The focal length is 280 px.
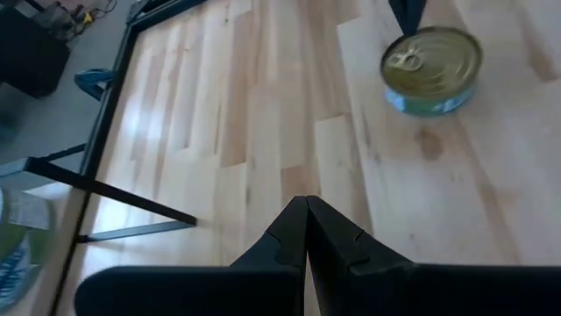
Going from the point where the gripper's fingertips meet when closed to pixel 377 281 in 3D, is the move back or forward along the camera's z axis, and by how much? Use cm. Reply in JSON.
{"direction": "back", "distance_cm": 6.3}

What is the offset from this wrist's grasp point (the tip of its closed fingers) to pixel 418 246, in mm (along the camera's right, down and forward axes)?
(103, 52, 124)

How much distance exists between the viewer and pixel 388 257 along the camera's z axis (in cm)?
6.1

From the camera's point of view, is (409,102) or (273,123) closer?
(409,102)

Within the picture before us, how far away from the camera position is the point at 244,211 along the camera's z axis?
314 millimetres

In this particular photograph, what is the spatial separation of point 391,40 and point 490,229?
0.747 ft

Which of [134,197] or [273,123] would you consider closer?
[134,197]

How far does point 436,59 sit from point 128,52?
22.37 inches

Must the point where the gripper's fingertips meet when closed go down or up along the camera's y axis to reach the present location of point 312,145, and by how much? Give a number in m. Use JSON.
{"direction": "up", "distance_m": 0.036}

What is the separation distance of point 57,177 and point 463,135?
13.03 inches

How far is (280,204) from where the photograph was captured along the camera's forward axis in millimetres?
301

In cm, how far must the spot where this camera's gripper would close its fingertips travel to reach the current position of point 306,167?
19.8

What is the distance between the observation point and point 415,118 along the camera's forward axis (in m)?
0.28

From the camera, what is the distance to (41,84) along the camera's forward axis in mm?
2712

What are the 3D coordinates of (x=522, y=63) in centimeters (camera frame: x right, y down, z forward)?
(22.4, -9.0, 26.1)

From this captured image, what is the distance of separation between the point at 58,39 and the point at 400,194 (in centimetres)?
388.2

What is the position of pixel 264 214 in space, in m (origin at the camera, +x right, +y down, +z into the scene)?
(-0.019, 0.057, 0.303)

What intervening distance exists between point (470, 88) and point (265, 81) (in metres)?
0.24

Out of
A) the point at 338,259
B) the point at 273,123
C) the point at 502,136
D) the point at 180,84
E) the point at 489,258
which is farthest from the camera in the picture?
the point at 180,84

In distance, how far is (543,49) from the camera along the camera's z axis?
25.9 cm

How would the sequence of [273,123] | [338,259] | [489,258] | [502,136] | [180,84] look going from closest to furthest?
[338,259]
[489,258]
[502,136]
[273,123]
[180,84]

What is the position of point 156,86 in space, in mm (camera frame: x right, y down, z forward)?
(-219, -129, 492)

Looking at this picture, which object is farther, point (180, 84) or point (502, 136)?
point (180, 84)

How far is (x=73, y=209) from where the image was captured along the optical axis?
0.41 m

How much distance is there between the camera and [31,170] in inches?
7.40

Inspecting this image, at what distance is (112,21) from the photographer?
2.92 m

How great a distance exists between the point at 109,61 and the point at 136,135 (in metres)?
2.64
